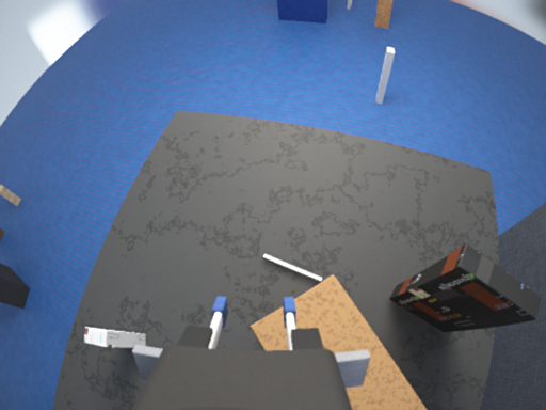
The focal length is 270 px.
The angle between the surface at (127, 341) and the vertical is 0°.
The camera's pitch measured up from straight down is 28°.
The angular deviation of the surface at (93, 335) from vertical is 90°.
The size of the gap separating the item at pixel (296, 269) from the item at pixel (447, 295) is 8.9 cm.
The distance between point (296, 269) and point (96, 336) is 25.1 cm.
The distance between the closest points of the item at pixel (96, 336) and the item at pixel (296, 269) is 19.2 cm.
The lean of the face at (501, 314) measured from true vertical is 0°.
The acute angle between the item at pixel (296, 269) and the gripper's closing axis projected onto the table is 26°.
